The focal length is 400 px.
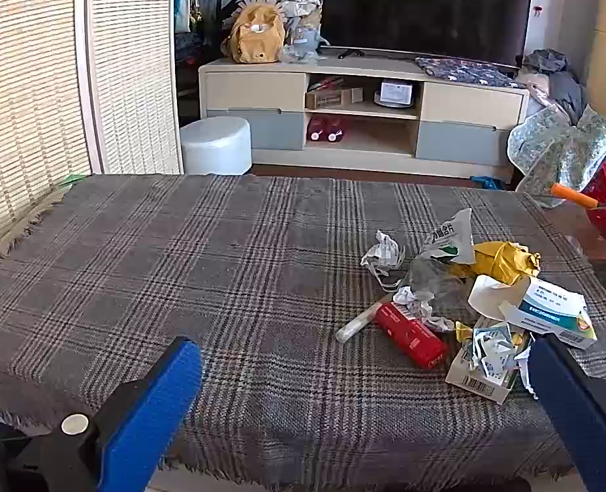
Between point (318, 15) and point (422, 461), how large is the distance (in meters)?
1.931

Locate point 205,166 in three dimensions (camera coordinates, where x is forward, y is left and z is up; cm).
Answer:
(147.9, 37.6, 29.4)

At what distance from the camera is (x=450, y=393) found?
0.359 m

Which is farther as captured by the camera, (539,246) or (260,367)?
(539,246)

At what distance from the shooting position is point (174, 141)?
136.5 centimetres

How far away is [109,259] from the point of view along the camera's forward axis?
21.93 inches

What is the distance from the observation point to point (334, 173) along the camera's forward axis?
1.773 m

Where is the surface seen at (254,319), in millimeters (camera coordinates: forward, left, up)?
(460, 57, -85)

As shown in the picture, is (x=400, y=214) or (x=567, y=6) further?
(x=567, y=6)

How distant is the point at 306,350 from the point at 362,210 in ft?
1.063

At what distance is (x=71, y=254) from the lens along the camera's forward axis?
0.565 m

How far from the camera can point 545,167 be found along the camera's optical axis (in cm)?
150.2

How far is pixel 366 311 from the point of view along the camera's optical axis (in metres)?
0.449

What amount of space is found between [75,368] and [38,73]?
69.1 cm

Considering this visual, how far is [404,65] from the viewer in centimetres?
167.7

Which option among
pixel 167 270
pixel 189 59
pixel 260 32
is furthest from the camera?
pixel 189 59

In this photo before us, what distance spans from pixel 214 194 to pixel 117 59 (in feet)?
1.863

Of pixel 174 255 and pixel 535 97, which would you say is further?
pixel 535 97

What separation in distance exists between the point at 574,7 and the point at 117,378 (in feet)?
8.354

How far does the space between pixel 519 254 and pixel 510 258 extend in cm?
1.4

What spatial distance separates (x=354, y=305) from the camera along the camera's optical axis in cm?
47.6

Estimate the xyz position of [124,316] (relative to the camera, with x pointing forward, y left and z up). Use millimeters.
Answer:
(456, 222, -87)

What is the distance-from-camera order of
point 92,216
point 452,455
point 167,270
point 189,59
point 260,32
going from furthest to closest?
point 189,59, point 260,32, point 92,216, point 167,270, point 452,455
